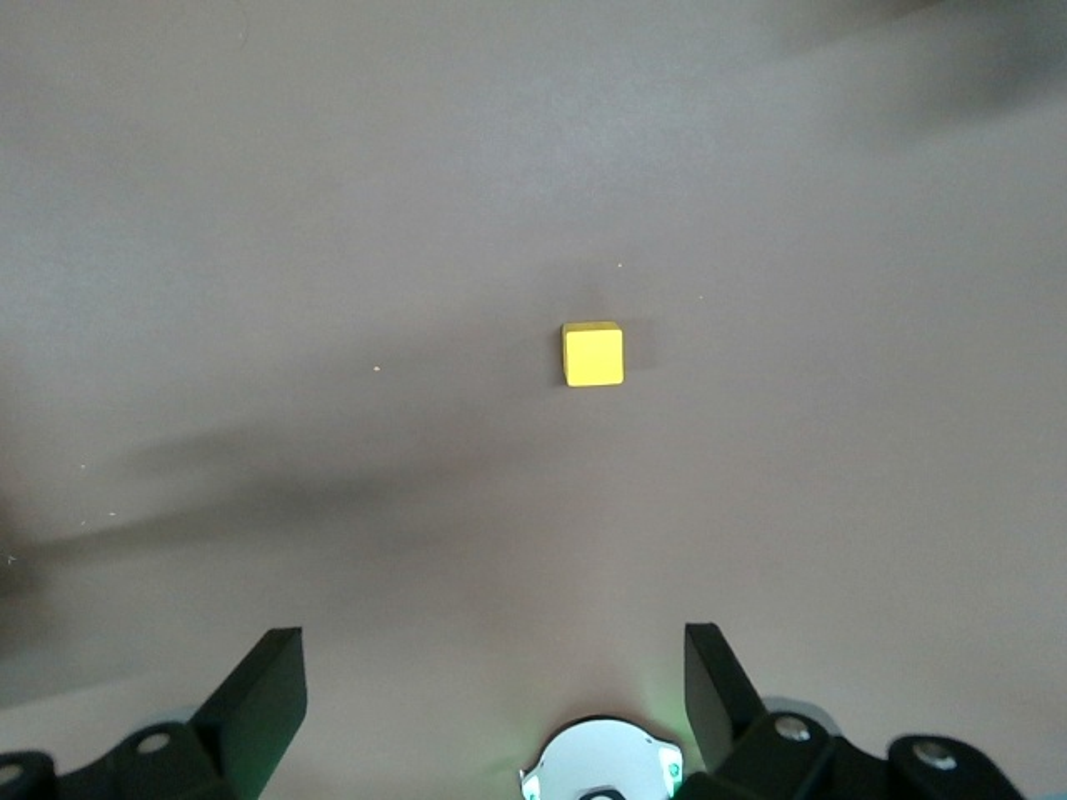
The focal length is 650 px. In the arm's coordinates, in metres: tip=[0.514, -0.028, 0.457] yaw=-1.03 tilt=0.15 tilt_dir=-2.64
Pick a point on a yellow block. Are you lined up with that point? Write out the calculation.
Yellow block: at (591, 342)
Where the gripper would land: (523, 336)
Error right in the image ≈ 0.060 m
Error up in the image ≈ 0.003 m
Image right, in the arm's axes = (cos(yaw), sin(yaw)) = (cos(-1.03), sin(-1.03)) = (0.515, -0.857)
Image up, in the arm's axes = (-sin(yaw), cos(yaw)) = (0.857, 0.515)
Move = error right × image right + error up × image up = 0.060 × (0.515, -0.857) + 0.003 × (0.857, 0.515) = (0.033, -0.050) m
Target = tip + move = (0.514, -0.028) + (0.033, -0.050) = (0.547, -0.078) m
Length of the move = √(0.033² + (-0.050)²) = 0.060 m
Lined up (within 0.02 m)? 0.060 ≥ 0.02, so no
